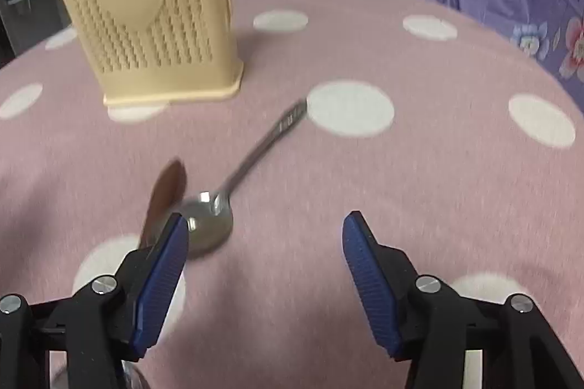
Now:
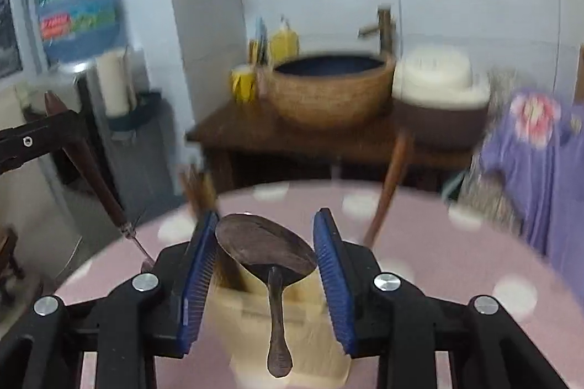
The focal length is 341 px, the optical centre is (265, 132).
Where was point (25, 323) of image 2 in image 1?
on the gripper
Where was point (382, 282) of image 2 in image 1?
on the gripper
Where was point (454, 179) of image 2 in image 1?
out of view
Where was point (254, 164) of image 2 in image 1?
hidden
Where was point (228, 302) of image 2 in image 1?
out of view
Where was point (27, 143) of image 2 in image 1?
moved
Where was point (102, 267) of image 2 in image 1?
out of view
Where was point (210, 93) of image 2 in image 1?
out of view
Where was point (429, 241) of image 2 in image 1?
out of view
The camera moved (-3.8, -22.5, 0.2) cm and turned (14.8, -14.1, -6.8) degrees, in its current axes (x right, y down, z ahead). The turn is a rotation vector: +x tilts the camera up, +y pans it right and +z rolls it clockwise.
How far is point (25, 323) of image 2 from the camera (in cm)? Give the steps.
In image 1: it moves with the camera, so can't triangulate
Estimated depth ≈ 5.4 cm
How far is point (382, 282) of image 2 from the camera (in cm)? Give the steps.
In image 1: it moves with the camera, so can't triangulate
Estimated depth ≈ 7.7 cm
